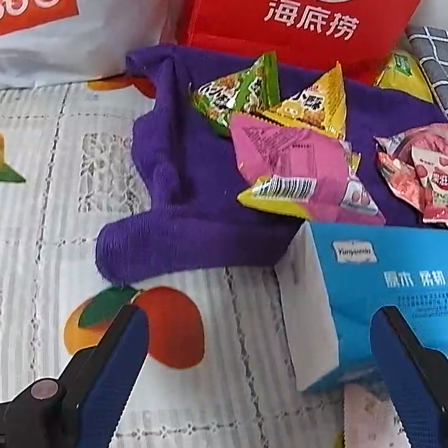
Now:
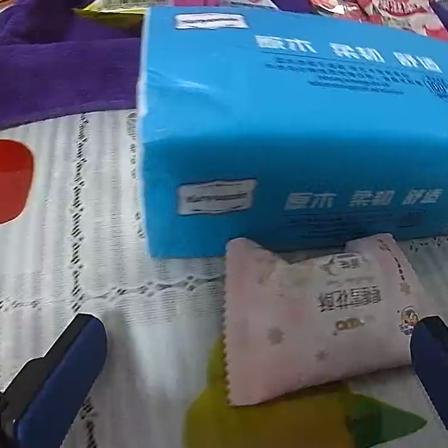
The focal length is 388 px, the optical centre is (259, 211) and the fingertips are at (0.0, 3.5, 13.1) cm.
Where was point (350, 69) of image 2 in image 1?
[430, 297]
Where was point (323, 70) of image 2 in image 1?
[418, 303]
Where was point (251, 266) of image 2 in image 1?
[359, 400]
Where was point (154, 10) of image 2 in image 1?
[313, 229]
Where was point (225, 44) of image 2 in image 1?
[366, 280]
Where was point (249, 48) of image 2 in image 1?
[380, 285]
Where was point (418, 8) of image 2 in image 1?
out of view
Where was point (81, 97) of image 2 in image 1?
[230, 260]
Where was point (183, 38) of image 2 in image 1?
[342, 271]
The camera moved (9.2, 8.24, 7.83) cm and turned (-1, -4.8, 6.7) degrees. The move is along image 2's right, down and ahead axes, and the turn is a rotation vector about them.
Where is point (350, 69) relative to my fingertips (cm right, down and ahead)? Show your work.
Same point in image 1: (430, 297)
Lens distortion: too large to triangulate
Depth by eye ≈ 12.3 cm
Right of the camera ≈ 3.1 cm
Down from the camera ≈ -4.8 cm
From the fingertips = (right, down, depth) − fingertips = (3.1, -4.8, 12.3) − (0.0, 3.5, 13.1) = (3.1, -8.3, -0.8) cm
Between the fingers? no
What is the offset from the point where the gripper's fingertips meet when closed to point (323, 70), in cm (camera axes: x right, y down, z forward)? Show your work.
Same point in image 1: (418, 303)
Lens distortion: too large to triangulate
Depth by eye ≈ 11.9 cm
Right of the camera ≈ 2.1 cm
Down from the camera ≈ -4.6 cm
From the fingertips = (right, down, depth) − fingertips = (2.1, -4.6, 11.9) − (0.0, 3.5, 13.1) = (2.1, -8.1, -1.2) cm
Between the fingers? no
